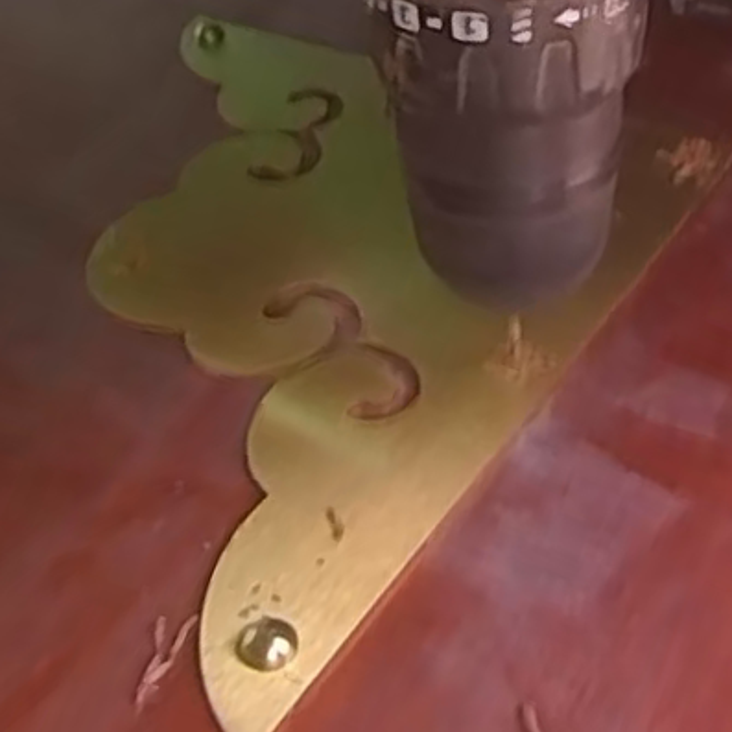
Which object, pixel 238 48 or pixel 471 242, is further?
pixel 238 48

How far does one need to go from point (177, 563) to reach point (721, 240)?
0.485 ft

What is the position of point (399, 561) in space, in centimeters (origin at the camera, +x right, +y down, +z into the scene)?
(0.6, 3.5, 20.4)

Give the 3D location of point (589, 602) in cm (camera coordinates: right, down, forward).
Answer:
(3.9, 4.1, 19.7)

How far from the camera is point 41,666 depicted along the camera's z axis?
0.20m

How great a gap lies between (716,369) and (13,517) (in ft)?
0.48

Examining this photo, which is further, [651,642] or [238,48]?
[238,48]

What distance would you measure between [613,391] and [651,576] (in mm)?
45

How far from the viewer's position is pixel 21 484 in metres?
0.23

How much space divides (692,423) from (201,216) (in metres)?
0.14

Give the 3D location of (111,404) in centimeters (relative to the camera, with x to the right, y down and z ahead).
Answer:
(-5.6, 0.8, 24.9)

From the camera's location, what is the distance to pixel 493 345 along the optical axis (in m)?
0.24

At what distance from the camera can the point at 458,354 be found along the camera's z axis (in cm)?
24.2

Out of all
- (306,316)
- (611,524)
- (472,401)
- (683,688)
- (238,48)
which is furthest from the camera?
(238,48)

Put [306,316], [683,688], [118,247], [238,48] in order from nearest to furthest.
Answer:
[683,688] < [306,316] < [118,247] < [238,48]

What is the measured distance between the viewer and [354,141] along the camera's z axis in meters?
0.31

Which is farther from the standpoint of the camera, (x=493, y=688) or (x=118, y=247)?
(x=118, y=247)

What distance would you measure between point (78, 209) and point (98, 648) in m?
0.14

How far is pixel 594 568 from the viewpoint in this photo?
0.20 m

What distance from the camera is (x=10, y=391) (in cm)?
25.8

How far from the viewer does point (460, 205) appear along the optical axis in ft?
0.63

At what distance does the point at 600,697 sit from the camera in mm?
184

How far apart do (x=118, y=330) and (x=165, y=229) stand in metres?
0.04
